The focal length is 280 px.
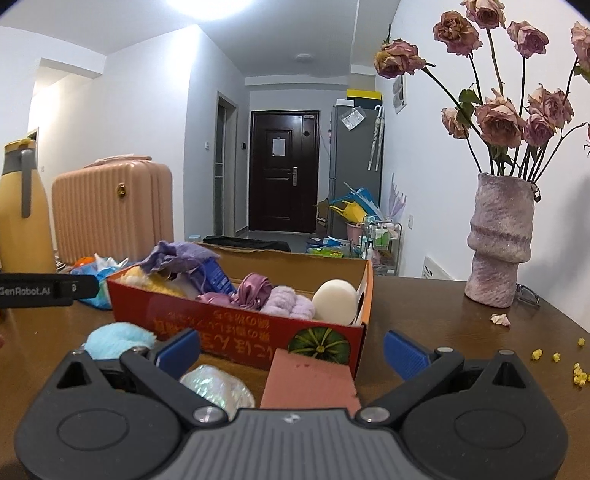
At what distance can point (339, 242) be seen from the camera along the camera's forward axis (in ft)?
9.335

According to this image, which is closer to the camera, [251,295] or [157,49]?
[251,295]

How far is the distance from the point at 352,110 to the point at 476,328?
9.277 ft

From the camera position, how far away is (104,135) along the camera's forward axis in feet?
8.392

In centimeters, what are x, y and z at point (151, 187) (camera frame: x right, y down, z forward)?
(-28.4, -11.0, 50.6)

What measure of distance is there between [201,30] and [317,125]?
8.217 ft

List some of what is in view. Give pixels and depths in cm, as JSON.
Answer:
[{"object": "pink block", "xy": [308, 382], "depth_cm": 18.7}]

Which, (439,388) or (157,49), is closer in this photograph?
(439,388)

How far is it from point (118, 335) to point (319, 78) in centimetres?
460.6

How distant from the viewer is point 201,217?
10.285 feet

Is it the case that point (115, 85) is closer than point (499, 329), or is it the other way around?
point (499, 329)

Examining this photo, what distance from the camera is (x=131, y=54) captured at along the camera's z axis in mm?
2350

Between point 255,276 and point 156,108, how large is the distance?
2890mm

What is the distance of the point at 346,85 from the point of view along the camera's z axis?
3.990m

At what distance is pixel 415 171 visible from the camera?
1.655m

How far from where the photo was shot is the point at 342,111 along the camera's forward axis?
108.02 inches

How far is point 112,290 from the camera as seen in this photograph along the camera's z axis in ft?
0.998

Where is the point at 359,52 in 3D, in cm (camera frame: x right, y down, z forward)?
(75.7, -224.9, 278.0)
